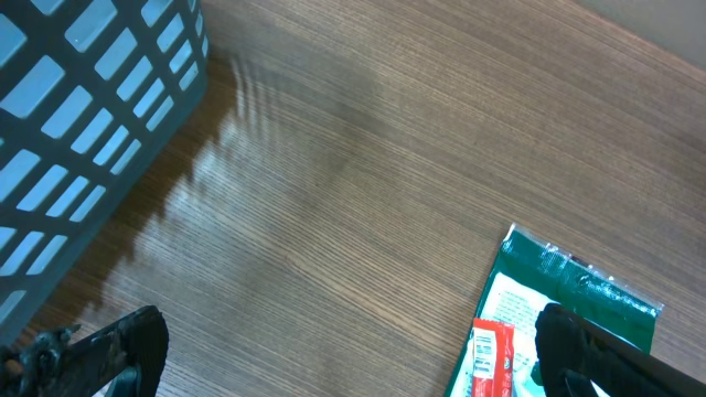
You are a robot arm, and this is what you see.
Determine, in the wrist camera frame, whether the TCP must shift up or down to point straight at the red packet located at (493, 352). -> Down
Report fingertip-to-green package located at (541, 276) range. -> ~25.3 centimeters
Would the gripper have to move left or right to meet the red packet located at (493, 352)? -> Right
